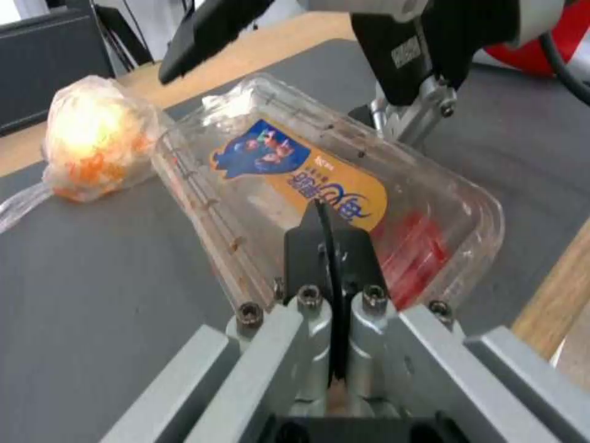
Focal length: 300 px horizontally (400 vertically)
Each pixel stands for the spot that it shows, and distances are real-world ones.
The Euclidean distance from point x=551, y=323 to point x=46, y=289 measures 268 millimeters.
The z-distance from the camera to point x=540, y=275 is 142 millimeters.
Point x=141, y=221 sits 215 millimeters from the camera.
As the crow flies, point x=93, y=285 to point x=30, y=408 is 58 millimeters.
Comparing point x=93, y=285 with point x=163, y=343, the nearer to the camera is point x=163, y=343.
